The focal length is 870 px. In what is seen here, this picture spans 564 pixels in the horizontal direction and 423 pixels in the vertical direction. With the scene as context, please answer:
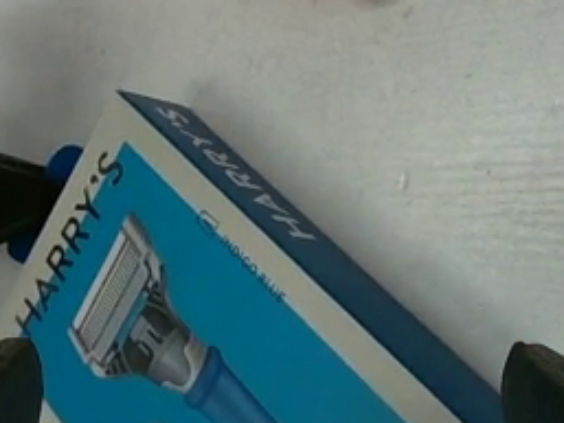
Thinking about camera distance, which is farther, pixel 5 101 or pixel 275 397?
pixel 5 101

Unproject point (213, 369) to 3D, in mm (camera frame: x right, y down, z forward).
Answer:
(-20, 46, 249)

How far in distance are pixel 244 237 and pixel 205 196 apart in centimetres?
2.0

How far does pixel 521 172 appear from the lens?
0.778ft

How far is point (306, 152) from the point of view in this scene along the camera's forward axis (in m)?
0.279

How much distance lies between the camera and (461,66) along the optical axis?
25.0 centimetres

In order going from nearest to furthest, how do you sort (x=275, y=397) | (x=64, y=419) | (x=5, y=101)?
(x=275, y=397), (x=64, y=419), (x=5, y=101)

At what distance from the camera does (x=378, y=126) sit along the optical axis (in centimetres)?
26.5

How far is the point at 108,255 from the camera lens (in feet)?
0.916

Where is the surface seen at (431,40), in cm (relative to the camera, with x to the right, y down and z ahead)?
(4.4, -5.0, 25.7)

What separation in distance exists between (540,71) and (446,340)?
0.079 metres

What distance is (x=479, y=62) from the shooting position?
0.247 metres

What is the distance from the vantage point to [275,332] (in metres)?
0.238

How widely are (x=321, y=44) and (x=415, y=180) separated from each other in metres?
0.057

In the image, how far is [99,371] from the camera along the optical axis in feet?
0.909

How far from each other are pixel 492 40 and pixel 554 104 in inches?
1.04

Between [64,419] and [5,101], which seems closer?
[64,419]

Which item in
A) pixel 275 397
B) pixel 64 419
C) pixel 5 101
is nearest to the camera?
pixel 275 397

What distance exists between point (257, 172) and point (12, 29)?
154 millimetres

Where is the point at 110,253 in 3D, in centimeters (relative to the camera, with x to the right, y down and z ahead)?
(-5.5, 1.4, 27.9)

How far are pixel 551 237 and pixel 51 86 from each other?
0.712ft

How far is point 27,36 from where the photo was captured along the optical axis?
36.9 centimetres
